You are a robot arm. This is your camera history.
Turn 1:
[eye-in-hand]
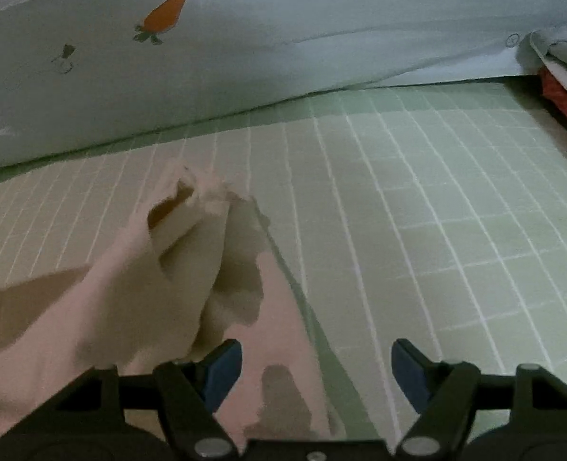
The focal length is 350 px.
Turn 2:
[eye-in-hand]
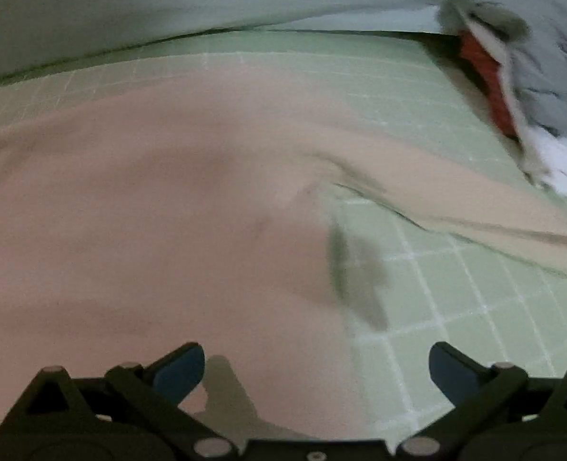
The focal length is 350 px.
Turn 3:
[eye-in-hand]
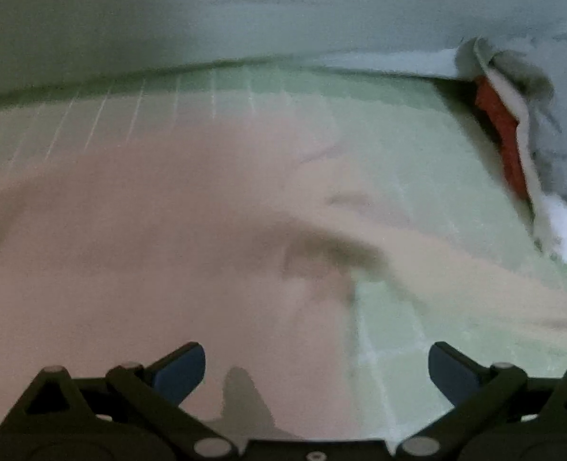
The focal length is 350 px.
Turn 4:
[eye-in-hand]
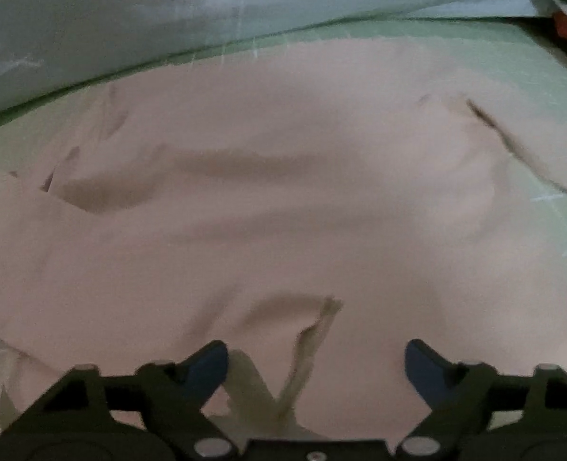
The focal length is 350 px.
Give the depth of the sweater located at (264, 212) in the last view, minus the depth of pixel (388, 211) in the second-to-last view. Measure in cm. -6.0 centimetres
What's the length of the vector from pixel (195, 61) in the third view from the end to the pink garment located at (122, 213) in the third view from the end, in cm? 20.3 centimetres
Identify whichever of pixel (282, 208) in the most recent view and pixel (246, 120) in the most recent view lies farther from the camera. pixel (246, 120) in the most recent view
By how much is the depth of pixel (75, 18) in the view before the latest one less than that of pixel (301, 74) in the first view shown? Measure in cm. 15.2 centimetres
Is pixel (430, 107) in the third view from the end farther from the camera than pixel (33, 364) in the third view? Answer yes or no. yes
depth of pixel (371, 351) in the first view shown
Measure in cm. 19.8 centimetres
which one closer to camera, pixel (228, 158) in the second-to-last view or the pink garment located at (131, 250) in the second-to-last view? the pink garment located at (131, 250) in the second-to-last view
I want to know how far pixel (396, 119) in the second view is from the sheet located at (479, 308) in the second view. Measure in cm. 19.0 centimetres
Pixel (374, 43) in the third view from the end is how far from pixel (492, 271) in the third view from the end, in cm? 35.7 centimetres
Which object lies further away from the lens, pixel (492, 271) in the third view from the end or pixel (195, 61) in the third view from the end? pixel (195, 61) in the third view from the end
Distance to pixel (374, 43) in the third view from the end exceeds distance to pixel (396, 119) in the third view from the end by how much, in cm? 12.0 centimetres
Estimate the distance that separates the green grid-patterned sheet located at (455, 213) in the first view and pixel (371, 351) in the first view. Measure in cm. 14.6 centimetres
